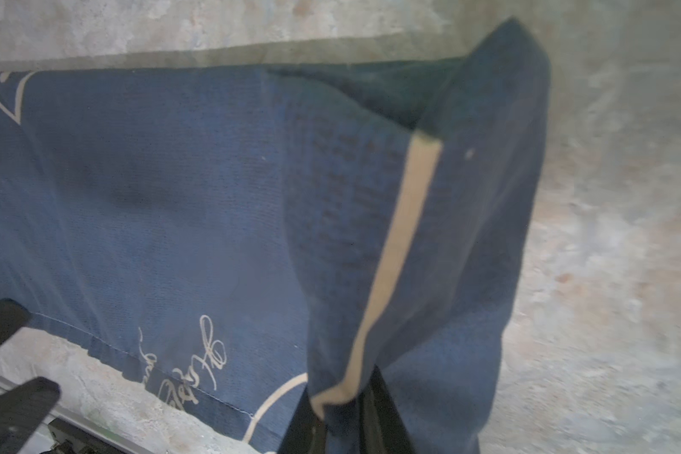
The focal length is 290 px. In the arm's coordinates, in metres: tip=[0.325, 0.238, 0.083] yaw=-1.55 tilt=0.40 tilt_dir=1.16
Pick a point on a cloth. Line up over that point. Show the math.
Cloth: at (141, 236)
Where the gripper would land: (392, 272)
Error right in the image ~ -0.167 m
Error up in the image ~ 0.001 m
Image right, in the arm's axes = (cos(yaw), sin(yaw)) = (cos(-1.55), sin(-1.55)) = (0.021, -1.000)
Image up, in the arm's axes = (-sin(yaw), cos(yaw)) = (1.000, 0.021)
Move = error right * image right + error up * image up = -0.167 * (0.021, -1.000) + 0.001 * (1.000, 0.021) = (-0.003, 0.167) m
New position = tip + move = (0.325, 0.238) + (-0.003, 0.167) = (0.322, 0.405) m
Length of the move = sqrt((-0.003)**2 + 0.167**2) = 0.167 m
Lined up before the move (within 0.02 m)? 0.167 >= 0.02, so no
